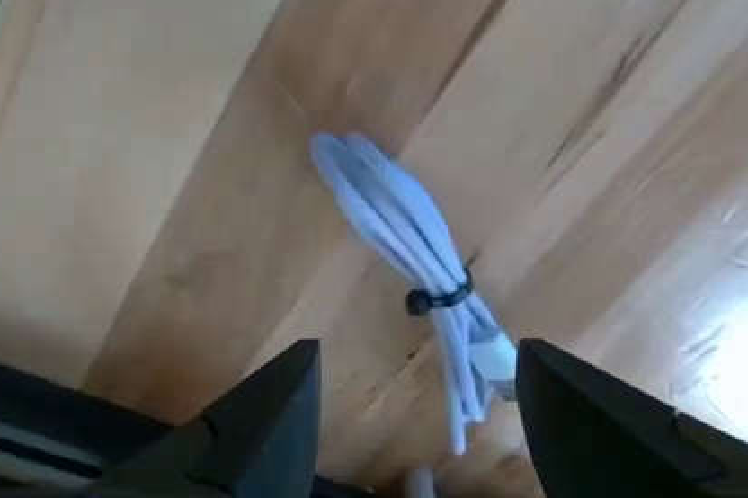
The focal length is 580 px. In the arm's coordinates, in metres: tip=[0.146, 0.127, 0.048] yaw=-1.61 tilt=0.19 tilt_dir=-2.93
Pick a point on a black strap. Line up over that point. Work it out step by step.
Black strap: pixel (423, 302)
Spot straight below the gripper: (407, 246)
Error right in the picture ≈ 0.006 m
Error up in the picture ≈ -0.022 m
Picture right, in the arm's axes = (cos(yaw), sin(yaw)) = (cos(-1.61), sin(-1.61)) = (-0.039, -0.999)
Picture up, in the arm's axes = (-sin(yaw), cos(yaw)) = (0.999, -0.039)
Move = error right × picture right + error up × picture up = 0.006 × (-0.039, -0.999) + (-0.022) × (0.999, -0.039) = (-0.022, -0.005) m
Target = tip + move = (0.146, 0.127) + (-0.022, -0.005) = (0.124, 0.122) m
Distance to move = √((-0.022)² + (-0.005)²) = 0.023 m
Lined up before moving (within 0.02 m)? 0.023 ≥ 0.02, so no
